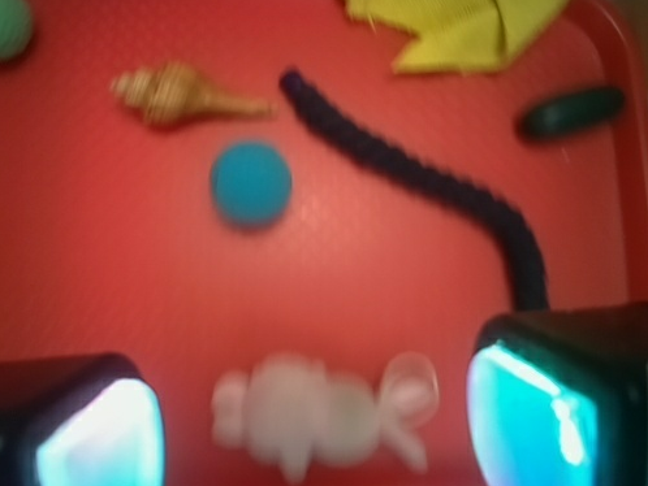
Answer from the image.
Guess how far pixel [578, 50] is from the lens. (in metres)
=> 0.255 m
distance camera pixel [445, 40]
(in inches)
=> 9.4 in
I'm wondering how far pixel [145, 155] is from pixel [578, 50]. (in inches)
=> 10.5 in
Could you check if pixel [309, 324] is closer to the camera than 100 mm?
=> no
